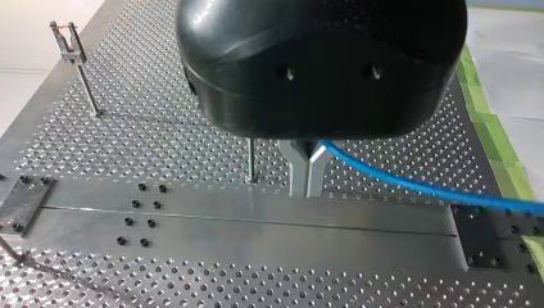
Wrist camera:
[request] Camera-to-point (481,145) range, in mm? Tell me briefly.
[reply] Approximately 651 millimetres.
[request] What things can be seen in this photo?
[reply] Perforated metal plate, black rounded housing, gray gripper fingers, blue cable, bolts, metal posts, green tape
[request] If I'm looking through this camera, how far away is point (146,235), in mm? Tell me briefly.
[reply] Roughly 520 millimetres from the viewpoint.
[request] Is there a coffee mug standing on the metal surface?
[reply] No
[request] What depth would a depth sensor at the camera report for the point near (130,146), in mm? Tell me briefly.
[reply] The depth is 630 millimetres.
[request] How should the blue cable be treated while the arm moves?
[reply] Keep it slack and unsnagged
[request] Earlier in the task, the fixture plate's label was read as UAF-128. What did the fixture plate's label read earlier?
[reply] The fixture plate's label read UAF-128.
